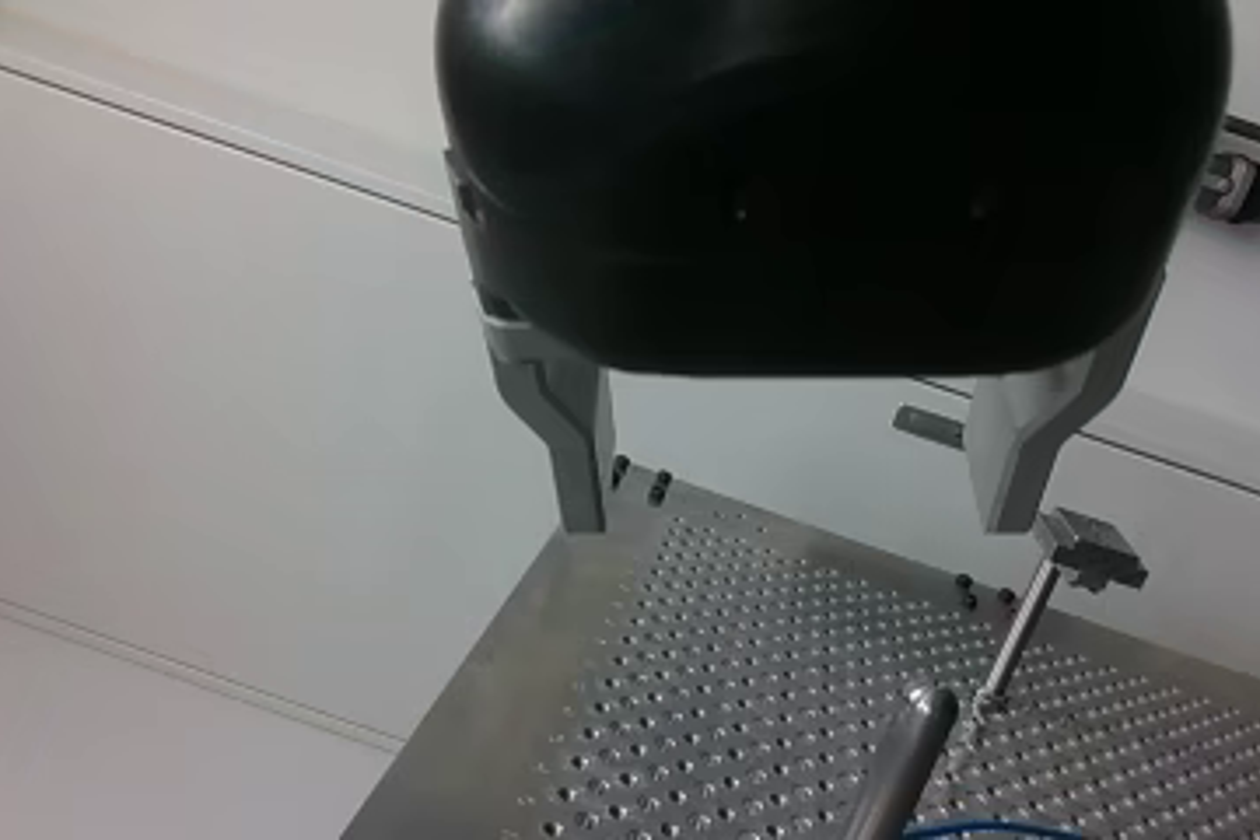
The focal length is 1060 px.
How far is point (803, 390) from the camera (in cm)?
114.2
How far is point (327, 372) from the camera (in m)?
1.22
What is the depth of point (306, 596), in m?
1.31
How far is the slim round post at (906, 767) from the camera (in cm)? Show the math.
True span ≈ 1.2 cm
Edges: (875, 753), (929, 778)
Span in pixels = √((929 − 875)² + (778 − 753)²) = 60 px
Distance = focal length × true span ÷ span in pixels = 1060 × 1.2 ÷ 60 = 21.2 cm
